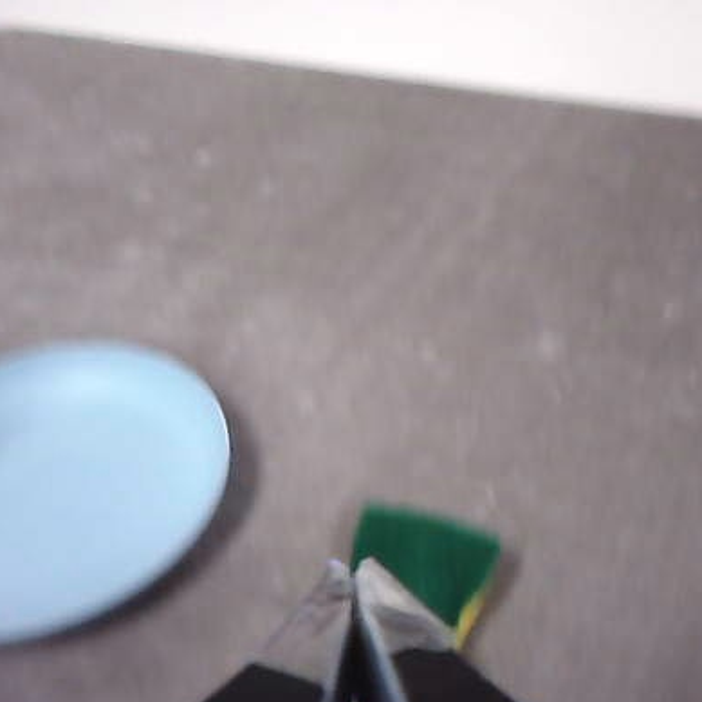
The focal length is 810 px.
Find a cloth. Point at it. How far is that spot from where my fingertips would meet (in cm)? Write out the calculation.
Where the fingertips would meet: pixel (354, 587), depth: about 13.4 cm
Cloth: pixel (428, 554), depth: about 36.9 cm
Forward = object depth - fingertip depth = 36.9 - 13.4 = 23.5 cm
Right of the fingertips: about 3.3 cm
Down from the fingertips: about 3.1 cm
Distance = sqrt(forward^2 + right^2 + down^2) = sqrt(23.5^2 + 3.3^2 + 3.1^2) = 23.9 cm
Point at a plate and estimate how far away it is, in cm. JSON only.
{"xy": [36, 482], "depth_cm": 45.2}
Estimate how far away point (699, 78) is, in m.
0.673
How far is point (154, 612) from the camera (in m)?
0.396
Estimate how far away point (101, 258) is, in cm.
60.4
